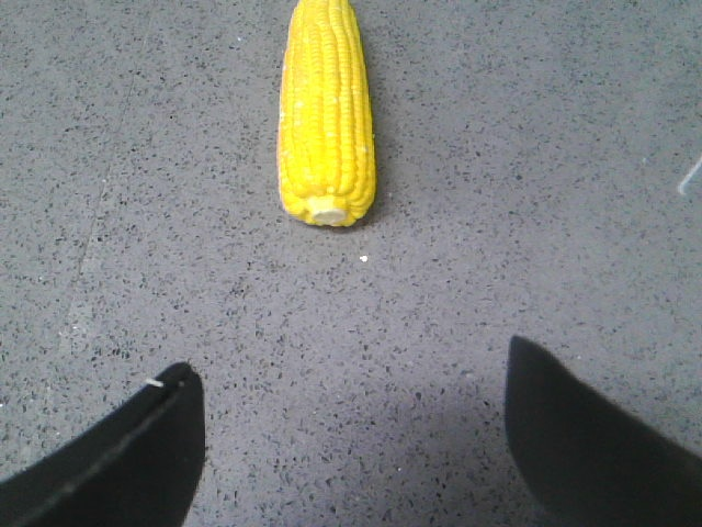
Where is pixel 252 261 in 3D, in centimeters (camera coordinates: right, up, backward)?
(-5.0, -0.6, -28.6)

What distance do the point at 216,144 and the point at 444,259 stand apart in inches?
5.96

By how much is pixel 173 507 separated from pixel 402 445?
15.9 cm

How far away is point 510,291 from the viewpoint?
0.276 metres

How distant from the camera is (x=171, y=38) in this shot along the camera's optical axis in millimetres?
366

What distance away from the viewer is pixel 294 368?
0.849ft

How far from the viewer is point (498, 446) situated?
0.241m

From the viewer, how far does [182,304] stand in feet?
0.903

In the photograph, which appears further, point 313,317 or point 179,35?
point 179,35

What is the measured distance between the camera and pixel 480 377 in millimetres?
256

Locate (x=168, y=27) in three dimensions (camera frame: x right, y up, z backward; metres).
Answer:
(-0.122, 0.152, -0.371)

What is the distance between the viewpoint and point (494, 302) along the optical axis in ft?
0.895

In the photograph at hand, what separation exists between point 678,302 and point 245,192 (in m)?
0.233

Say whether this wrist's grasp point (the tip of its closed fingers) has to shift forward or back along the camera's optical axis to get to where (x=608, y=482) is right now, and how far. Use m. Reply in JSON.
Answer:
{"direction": "back", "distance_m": 0.040}

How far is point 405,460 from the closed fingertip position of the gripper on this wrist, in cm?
13.8

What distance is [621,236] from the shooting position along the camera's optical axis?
0.950ft

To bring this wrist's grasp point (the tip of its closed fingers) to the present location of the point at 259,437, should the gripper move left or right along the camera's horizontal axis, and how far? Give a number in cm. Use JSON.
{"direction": "left", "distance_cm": 4.3}

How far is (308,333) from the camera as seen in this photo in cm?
26.7

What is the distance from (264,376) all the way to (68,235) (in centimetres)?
13.6

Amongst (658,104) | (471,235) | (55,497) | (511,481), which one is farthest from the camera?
(658,104)

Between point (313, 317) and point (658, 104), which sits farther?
point (658, 104)

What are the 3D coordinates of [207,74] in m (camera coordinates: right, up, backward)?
(-0.090, 0.114, -0.351)

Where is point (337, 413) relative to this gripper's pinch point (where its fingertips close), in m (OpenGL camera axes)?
(-0.008, -0.043, -0.132)

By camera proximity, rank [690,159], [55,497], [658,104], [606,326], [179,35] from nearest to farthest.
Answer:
[55,497] < [606,326] < [690,159] < [658,104] < [179,35]

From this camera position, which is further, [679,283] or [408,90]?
[408,90]

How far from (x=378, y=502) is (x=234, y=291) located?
0.398 feet

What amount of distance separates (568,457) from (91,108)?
33.8 centimetres
